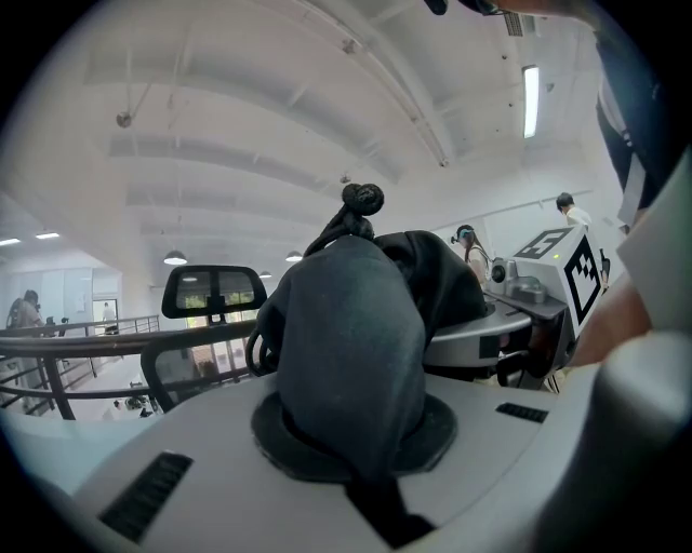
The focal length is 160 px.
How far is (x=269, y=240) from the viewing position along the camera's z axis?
16.209 feet

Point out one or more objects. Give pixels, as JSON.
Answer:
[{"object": "knotted cord", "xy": [363, 198]}]

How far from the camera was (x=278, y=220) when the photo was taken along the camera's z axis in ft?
14.079

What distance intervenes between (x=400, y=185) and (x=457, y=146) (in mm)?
1483

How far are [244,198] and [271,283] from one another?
379.3 cm

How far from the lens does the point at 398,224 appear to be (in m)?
3.683

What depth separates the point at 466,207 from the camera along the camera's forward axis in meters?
2.631

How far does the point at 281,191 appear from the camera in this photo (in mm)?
3393

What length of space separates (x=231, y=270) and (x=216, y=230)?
469.8cm

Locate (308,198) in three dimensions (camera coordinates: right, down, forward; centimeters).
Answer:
(-95.6, -198.0, 378.9)

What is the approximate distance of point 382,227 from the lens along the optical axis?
13.071 feet

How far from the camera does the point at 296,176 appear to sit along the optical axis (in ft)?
10.037

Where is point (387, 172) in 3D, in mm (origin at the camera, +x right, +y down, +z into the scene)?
(876, -2270, 3114)

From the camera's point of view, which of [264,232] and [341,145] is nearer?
[341,145]

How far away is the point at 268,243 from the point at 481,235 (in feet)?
18.941

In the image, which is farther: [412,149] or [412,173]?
[412,173]

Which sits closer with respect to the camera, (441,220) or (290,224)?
(441,220)

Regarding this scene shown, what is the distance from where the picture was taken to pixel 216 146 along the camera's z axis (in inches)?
73.64
